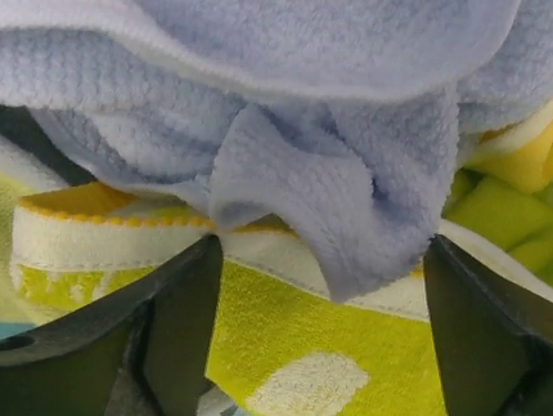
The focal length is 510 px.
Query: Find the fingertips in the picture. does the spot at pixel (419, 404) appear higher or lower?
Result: lower
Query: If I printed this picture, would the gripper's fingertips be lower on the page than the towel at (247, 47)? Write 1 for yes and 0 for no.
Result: 1
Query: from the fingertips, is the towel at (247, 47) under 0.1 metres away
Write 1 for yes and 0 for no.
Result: 1
